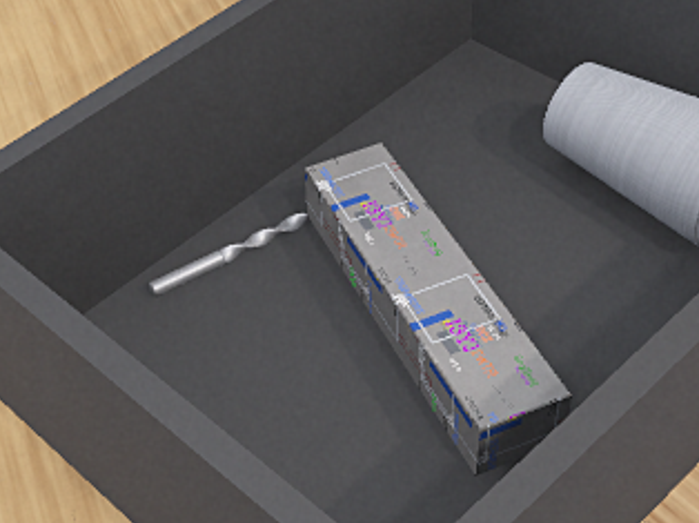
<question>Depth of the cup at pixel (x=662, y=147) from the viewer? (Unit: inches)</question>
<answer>25.6 inches</answer>
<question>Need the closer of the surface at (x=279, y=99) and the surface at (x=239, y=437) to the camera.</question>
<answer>The surface at (x=239, y=437)</answer>
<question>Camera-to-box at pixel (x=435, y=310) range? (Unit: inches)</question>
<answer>23.8 inches</answer>
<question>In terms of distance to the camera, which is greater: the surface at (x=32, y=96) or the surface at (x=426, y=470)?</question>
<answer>The surface at (x=32, y=96)</answer>
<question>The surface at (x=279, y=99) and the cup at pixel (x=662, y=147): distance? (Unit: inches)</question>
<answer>8.0 inches</answer>
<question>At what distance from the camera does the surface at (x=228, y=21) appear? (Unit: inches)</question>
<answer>25.2 inches</answer>
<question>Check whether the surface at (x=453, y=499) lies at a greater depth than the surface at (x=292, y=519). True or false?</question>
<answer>True</answer>
